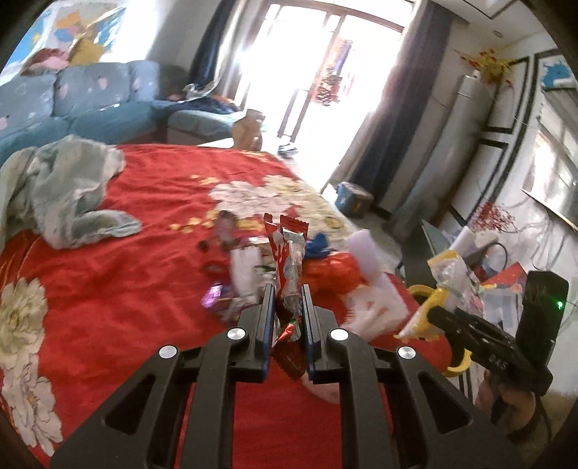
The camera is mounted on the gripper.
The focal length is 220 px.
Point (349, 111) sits 2534 millimeters from the camera.
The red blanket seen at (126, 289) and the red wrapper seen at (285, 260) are 201 millimeters apart.
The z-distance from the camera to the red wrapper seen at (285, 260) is 123 millimeters.
